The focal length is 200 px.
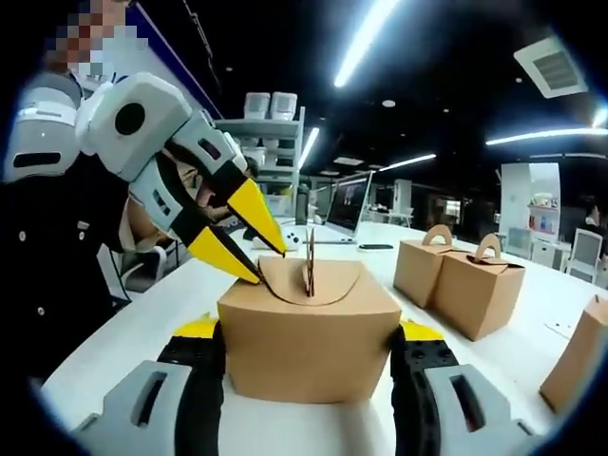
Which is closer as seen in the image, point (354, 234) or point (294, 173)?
point (354, 234)

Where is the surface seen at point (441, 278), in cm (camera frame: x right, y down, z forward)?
(18.0, 6.6, 22.2)

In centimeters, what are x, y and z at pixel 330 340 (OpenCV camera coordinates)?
(1.1, 5.6, 9.0)

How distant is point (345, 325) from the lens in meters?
0.089

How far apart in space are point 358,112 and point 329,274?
3.952 metres

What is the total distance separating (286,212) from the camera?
2.360 meters

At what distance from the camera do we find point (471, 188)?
3968mm

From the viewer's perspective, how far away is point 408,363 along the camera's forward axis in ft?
0.199

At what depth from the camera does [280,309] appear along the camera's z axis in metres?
0.091

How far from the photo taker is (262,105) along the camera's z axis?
2.158 meters

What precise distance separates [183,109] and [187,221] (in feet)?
0.271

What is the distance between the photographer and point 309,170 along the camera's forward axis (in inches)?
241.30

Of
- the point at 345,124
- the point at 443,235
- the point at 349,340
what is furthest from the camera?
the point at 345,124

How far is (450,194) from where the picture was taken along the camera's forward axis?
4.516 m

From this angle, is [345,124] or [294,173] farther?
[345,124]

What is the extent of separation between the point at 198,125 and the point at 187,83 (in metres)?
2.835

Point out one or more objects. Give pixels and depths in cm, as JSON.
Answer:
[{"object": "paper box", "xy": [309, 337], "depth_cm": 9.0}]

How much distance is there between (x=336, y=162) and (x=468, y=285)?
20.090ft
